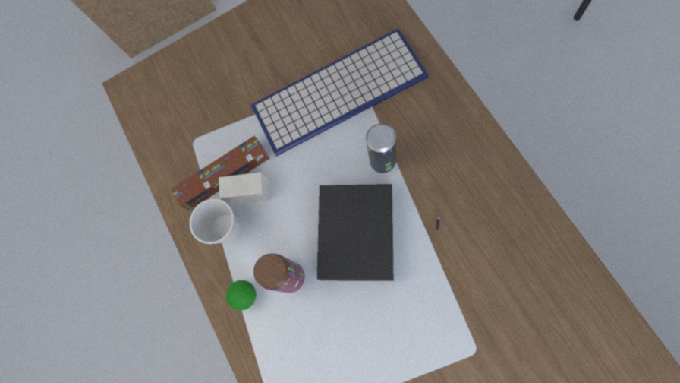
> What depth would a depth sensor at the camera report for the can at column 382, row 147?
79.2 centimeters.
> Roughly how far is the keyboard at column 338, row 91 from the can at column 382, row 147 in the actual scene?
22.9 centimeters.
> Is the ball at column 240, row 295 less than 200 centimeters from the camera?
Yes.
> Need to know the nearer one: the surface at column 606, row 380 or the keyboard at column 338, row 91.
The surface at column 606, row 380.
> If I'm looking through this camera, how far away is the box at column 217, row 169?
91.9 centimeters.
